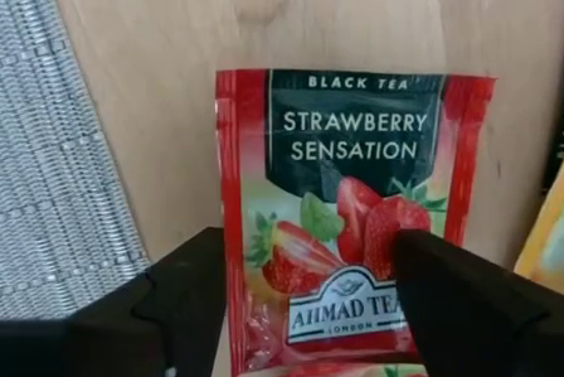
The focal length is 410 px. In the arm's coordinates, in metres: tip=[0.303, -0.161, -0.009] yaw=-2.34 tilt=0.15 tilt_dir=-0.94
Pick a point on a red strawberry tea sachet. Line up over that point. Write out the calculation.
Red strawberry tea sachet: at (349, 144)
Spot straight below the gripper: (310, 237)
Offset right in the picture ≈ 0.006 m
Offset up in the picture ≈ 0.027 m
Picture right, in the arm's axes = (cos(yaw), sin(yaw)) = (cos(-2.34), sin(-2.34)) = (-0.696, -0.718)
Picture up, in the arm's axes = (-sin(yaw), cos(yaw)) = (0.718, -0.696)
Move = offset right × picture right + offset up × picture up = 0.006 × (-0.696, -0.718) + 0.027 × (0.718, -0.696) = (0.015, -0.023) m
Target = tip + move = (0.303, -0.161) + (0.015, -0.023) = (0.318, -0.184) m
Distance to move = √(0.015² + (-0.023)²) = 0.027 m
Lined up before the move (within 0.02 m)? 0.027 ≥ 0.02, so no
